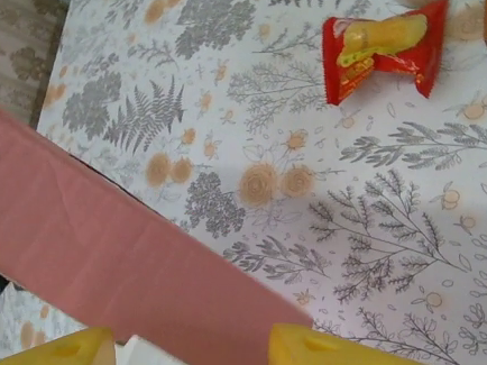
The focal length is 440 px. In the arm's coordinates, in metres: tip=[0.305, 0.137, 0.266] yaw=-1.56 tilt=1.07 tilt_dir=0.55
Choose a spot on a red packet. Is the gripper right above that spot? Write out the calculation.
Red packet: at (385, 48)
Going straight down, the gripper lands at: (476, 354)
Gap right in the picture ≈ 0.003 m
Gap up in the picture ≈ 0.201 m
Picture right, in the arm's axes = (cos(yaw), sin(yaw)) = (cos(-1.56), sin(-1.56)) = (0.011, -1.000)
Picture up, in the arm's axes = (-sin(yaw), cos(yaw)) = (1.000, 0.011)
Move = gap right * picture right + gap up * picture up = 0.003 * (0.011, -1.000) + 0.201 * (1.000, 0.011) = (0.201, -0.001) m
New position = tip + move = (0.305, 0.137) + (0.201, -0.001) = (0.506, 0.136) m
Length of the move = sqrt(0.201^2 + (-0.001)^2) = 0.201 m
Lined up (within 0.02 m)? 0.201 >= 0.02, so no
